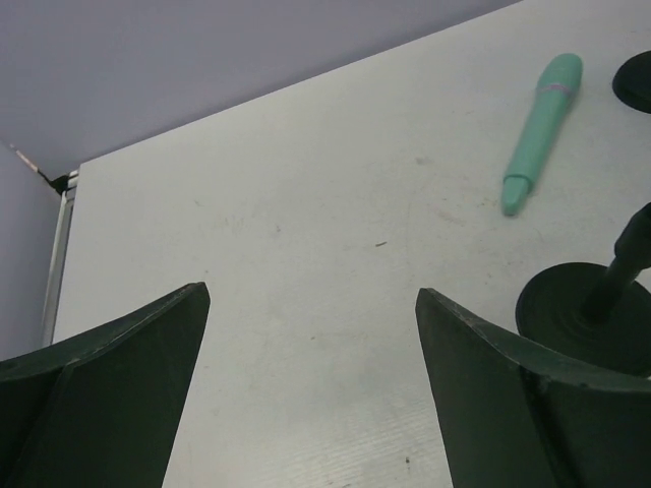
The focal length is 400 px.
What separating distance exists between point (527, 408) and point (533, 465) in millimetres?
10

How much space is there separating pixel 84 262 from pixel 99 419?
515 mm

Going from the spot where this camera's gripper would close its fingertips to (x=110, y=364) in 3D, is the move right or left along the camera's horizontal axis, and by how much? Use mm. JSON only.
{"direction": "left", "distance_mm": 40}

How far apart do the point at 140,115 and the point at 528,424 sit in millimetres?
685

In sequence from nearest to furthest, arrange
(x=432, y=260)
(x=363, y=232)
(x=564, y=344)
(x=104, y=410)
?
(x=104, y=410)
(x=564, y=344)
(x=432, y=260)
(x=363, y=232)

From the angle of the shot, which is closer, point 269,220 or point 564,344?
point 564,344

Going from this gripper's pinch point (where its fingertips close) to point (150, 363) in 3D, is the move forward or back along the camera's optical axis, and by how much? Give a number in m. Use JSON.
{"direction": "back", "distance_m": 0.046}

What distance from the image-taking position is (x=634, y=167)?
1.353 ft

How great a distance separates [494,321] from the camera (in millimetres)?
356

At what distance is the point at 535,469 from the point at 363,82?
1.983 ft

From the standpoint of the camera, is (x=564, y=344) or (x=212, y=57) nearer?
(x=564, y=344)

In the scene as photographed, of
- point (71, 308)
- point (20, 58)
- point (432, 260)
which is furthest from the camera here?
point (20, 58)

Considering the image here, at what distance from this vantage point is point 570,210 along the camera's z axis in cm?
40.1

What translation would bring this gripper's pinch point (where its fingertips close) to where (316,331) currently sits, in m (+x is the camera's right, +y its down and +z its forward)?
(-0.001, 0.064, 0.240)

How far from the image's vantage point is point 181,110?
636mm

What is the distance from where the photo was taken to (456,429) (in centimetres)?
10.5

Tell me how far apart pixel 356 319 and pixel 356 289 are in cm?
3.4

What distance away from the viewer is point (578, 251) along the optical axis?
375 mm

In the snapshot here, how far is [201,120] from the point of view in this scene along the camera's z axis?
0.641 m

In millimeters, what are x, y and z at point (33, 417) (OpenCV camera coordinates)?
(-46, 27, 62)

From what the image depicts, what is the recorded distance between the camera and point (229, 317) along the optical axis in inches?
16.61

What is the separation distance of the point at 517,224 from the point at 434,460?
24.1 centimetres

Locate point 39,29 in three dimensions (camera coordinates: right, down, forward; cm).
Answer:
(-36.0, -27.7, 50.1)

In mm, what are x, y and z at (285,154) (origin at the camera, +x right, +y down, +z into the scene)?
(-52, -129, 548)

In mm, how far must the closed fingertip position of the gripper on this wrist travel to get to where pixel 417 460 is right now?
231

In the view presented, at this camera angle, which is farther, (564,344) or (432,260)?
(432,260)

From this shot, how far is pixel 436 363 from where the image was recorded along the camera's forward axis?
4.83 inches
